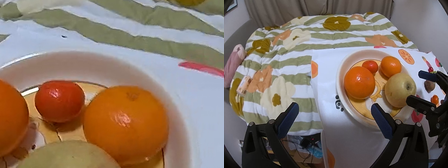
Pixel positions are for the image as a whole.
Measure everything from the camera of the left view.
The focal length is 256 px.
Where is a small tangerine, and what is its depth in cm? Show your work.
Pixel: (59, 101)
Edge pixels: (59, 80), (59, 124)
Apparent span = 124 - 80 = 44 px
Actual span: about 3.3 cm
Depth = focal length * actual span / apparent span = 256 * 3.3 / 44 = 19.2 cm
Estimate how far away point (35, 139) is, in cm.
20.4
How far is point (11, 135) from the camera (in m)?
0.175
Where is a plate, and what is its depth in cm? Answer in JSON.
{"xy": [182, 142], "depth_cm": 16.0}
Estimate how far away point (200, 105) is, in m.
0.211
